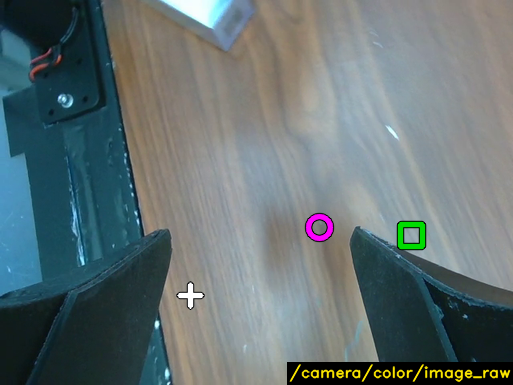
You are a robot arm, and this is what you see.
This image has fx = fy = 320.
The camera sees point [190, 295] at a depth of 27 cm.
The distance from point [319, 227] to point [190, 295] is 12 cm.
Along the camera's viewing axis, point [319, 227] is 25 cm out.
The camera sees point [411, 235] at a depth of 23 cm.
